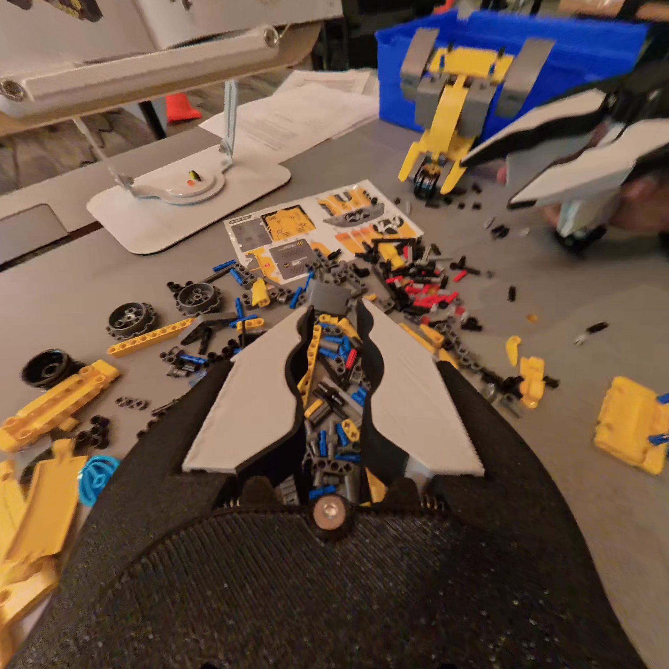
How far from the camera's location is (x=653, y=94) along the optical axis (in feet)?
0.59

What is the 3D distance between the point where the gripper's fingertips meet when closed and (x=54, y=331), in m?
0.27

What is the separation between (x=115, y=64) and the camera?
0.20 meters

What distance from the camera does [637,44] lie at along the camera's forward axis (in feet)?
1.22

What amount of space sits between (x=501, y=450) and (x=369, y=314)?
0.07m

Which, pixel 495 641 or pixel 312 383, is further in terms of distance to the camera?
pixel 312 383

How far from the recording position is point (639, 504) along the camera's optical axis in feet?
0.53

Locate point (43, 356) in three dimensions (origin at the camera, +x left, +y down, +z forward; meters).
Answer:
(0.220, 0.017, 0.212)

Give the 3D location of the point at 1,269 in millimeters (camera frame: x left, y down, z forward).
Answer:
(363, -71, 306)

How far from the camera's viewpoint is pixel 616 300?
24.5 centimetres

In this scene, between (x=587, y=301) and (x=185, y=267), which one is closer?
(x=587, y=301)

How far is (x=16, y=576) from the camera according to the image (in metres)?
0.14

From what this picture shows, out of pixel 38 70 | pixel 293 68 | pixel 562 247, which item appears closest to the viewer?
pixel 38 70

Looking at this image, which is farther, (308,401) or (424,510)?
(308,401)

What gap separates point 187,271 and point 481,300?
285mm

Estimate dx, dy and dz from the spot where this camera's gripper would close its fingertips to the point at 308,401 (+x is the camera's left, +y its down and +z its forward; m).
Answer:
(0.019, 0.063, 0.051)

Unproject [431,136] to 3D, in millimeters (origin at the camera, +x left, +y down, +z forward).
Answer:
(-105, -214, 303)

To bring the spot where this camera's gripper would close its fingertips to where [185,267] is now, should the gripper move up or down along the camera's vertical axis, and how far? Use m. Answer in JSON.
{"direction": "up", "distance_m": 0.054}

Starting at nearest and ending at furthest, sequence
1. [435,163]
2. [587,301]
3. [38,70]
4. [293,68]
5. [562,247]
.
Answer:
1. [38,70]
2. [587,301]
3. [562,247]
4. [435,163]
5. [293,68]

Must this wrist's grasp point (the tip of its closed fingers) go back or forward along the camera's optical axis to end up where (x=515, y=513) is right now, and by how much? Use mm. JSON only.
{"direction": "back", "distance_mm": 97}

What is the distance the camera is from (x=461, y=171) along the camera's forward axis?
311 millimetres

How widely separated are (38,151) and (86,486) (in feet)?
10.65

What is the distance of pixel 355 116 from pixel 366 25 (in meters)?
1.70

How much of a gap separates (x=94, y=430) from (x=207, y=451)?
187 millimetres

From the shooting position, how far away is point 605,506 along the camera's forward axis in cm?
16.2

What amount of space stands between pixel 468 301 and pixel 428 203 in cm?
14.8

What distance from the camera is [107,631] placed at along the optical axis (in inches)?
1.54
